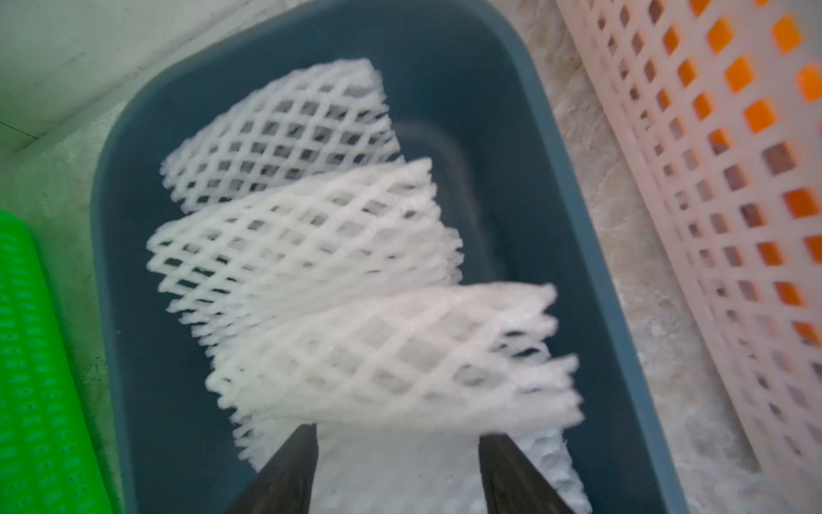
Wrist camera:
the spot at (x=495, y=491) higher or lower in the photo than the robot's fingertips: lower
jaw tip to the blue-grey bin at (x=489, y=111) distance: 0.11 m
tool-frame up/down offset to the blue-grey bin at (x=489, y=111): up 0.09 m
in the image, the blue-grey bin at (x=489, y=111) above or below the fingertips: above
